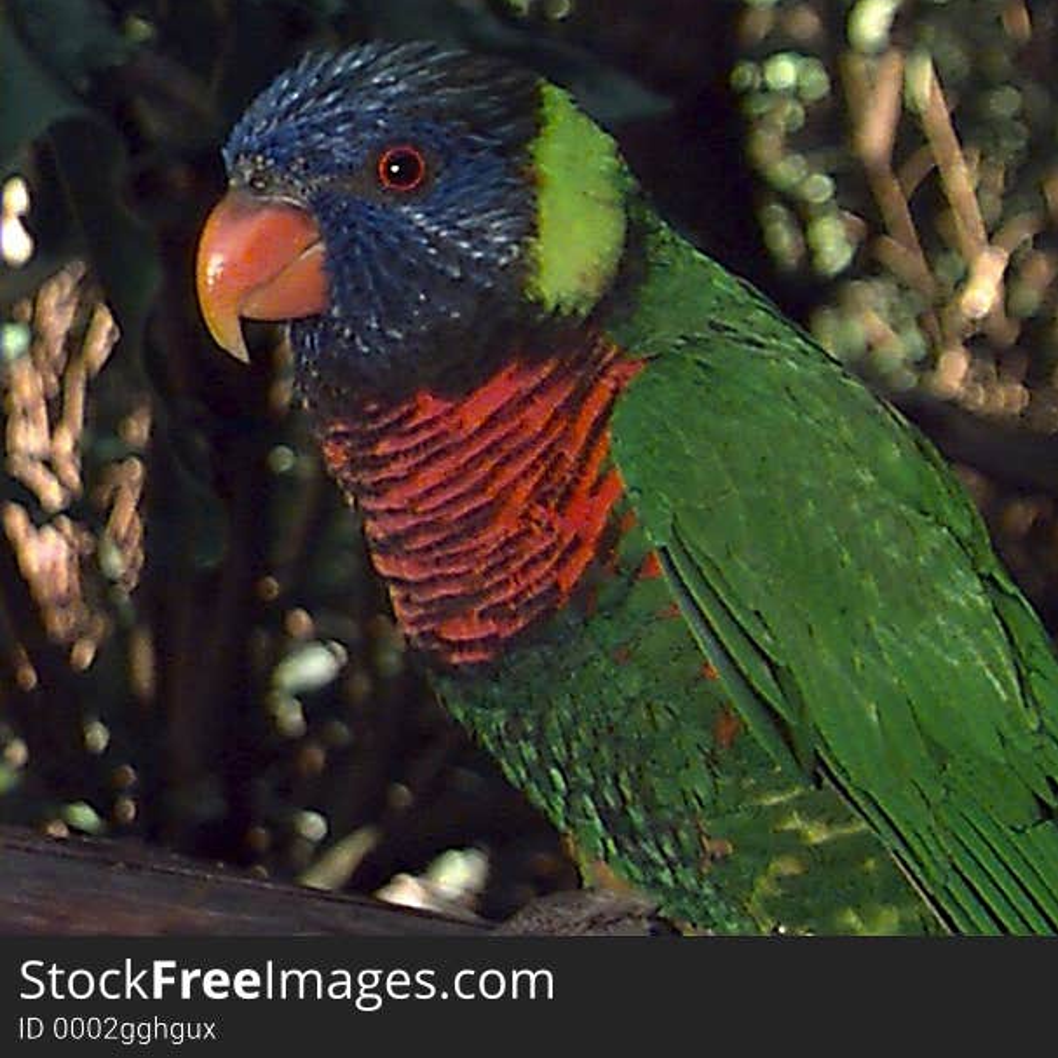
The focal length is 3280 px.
> Depth estimate for the parrot, please. Measure in inches. Number only.
17.2
> Would you mind estimating how wide the parrot is, in inches? Number only.
2.8
